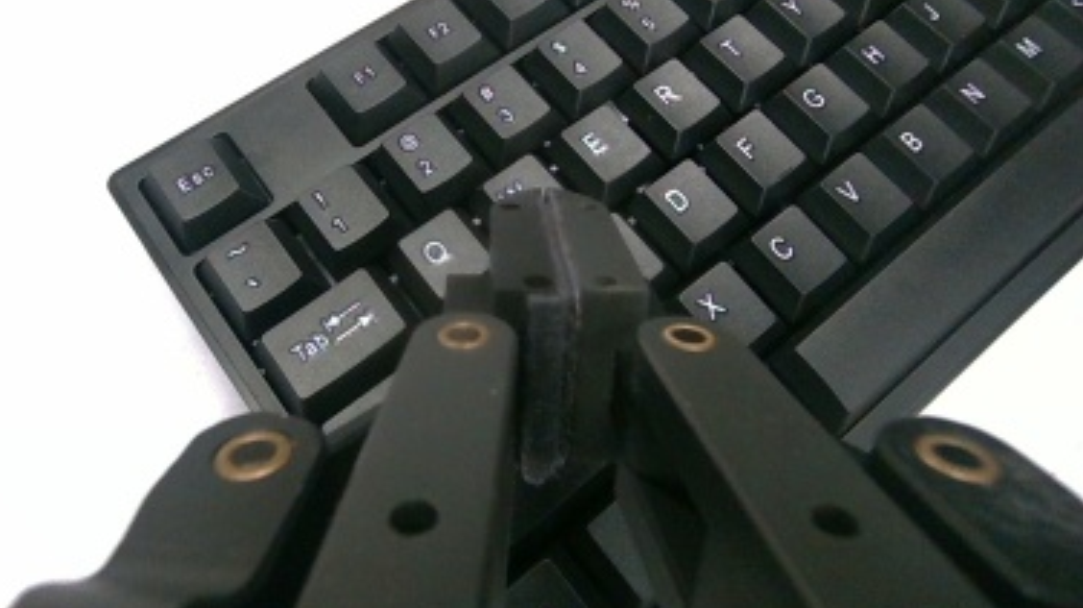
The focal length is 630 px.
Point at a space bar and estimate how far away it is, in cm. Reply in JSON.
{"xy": [865, 347], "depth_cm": 11.0}
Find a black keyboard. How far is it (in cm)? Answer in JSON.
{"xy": [828, 122], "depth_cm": 12.3}
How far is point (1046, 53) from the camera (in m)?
0.130
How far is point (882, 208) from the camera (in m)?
0.117
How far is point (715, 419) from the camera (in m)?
0.065
